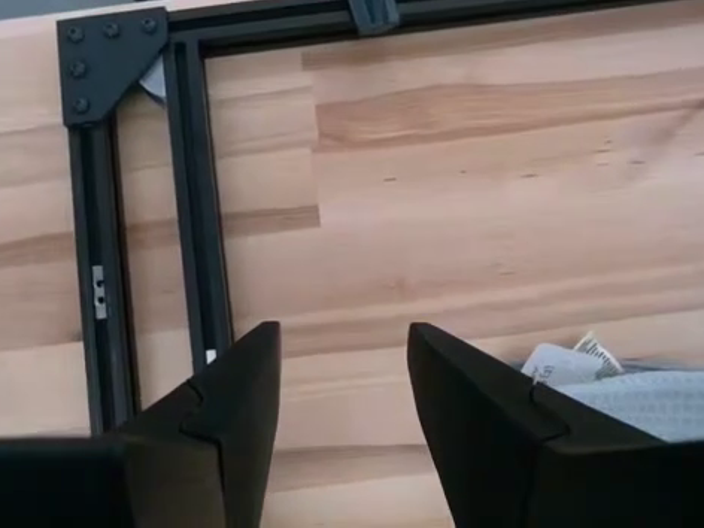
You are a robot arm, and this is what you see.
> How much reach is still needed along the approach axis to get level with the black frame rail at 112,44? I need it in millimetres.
189 millimetres
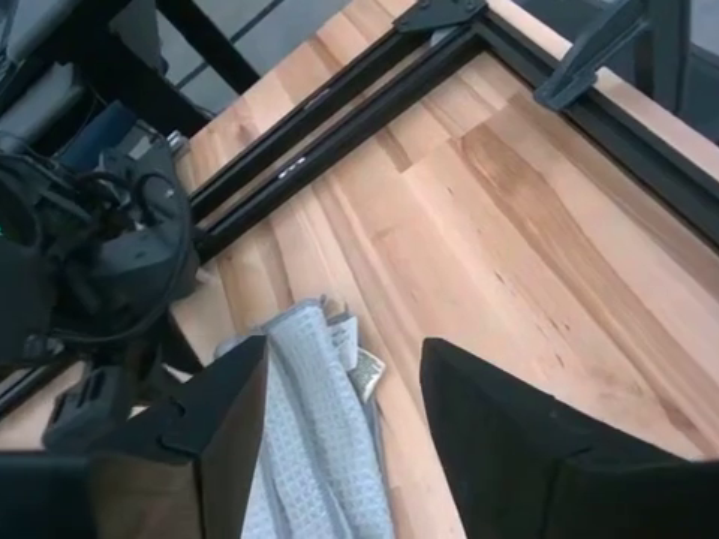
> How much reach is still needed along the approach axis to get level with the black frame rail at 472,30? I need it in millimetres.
326 millimetres
